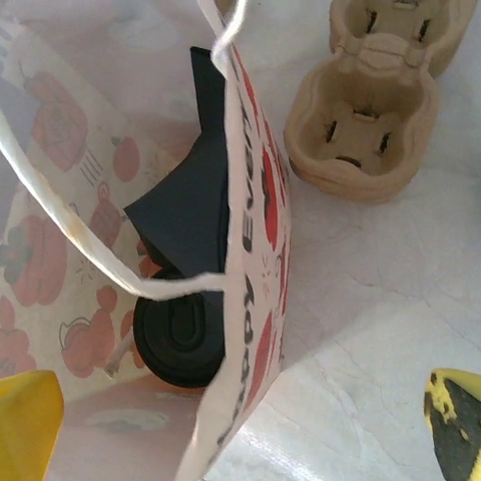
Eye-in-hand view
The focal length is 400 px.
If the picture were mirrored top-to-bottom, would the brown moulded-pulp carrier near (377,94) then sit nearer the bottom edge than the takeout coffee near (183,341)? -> yes
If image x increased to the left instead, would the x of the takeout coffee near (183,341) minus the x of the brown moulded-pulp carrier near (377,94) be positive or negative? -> positive
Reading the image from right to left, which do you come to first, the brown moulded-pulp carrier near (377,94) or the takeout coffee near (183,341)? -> the brown moulded-pulp carrier
